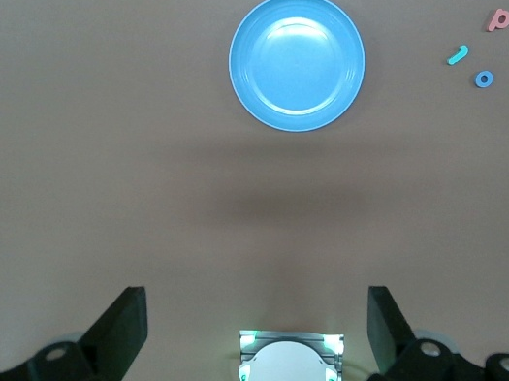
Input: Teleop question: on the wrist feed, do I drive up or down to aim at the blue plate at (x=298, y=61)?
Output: Up.
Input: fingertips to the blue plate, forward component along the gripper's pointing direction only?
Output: About 16.4 in.
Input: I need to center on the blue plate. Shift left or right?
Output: Right.
